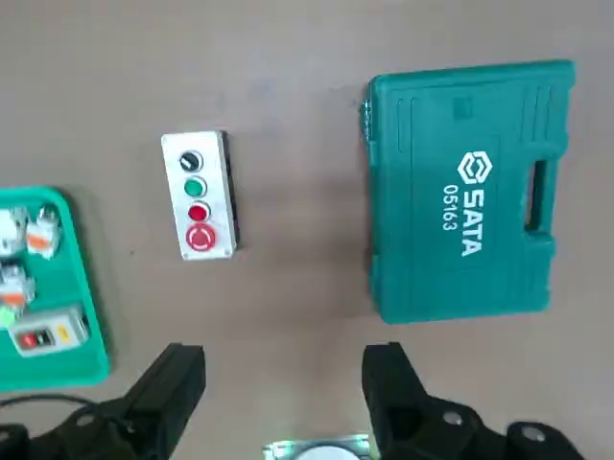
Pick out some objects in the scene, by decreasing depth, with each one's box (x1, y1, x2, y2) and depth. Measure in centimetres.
1. green plastic tray: [0, 187, 109, 390], 58.7 cm
2. white electrical component: [8, 305, 89, 357], 56.3 cm
3. white electrical component: [0, 264, 35, 307], 56.2 cm
4. white electrical component: [0, 207, 28, 257], 53.3 cm
5. teal plastic tool case: [362, 60, 574, 323], 47.6 cm
6. white electrical component: [161, 131, 237, 260], 47.5 cm

